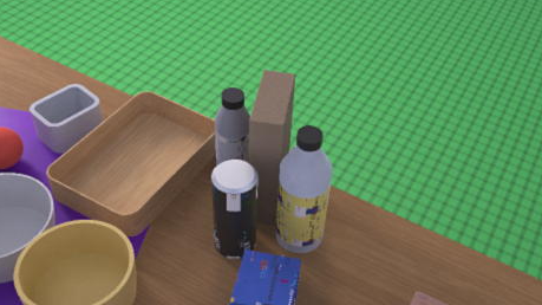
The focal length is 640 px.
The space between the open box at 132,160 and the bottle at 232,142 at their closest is 1.2 cm.
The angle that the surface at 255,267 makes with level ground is 0°.
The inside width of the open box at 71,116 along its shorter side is 5.2 cm.
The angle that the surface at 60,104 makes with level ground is 90°.
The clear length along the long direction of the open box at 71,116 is 7.1 cm.
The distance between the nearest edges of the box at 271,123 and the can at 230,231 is 1.3 cm.
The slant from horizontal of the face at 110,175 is 0°.
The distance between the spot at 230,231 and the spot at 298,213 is 8.3 cm.
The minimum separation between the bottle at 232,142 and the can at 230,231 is 8.1 cm.
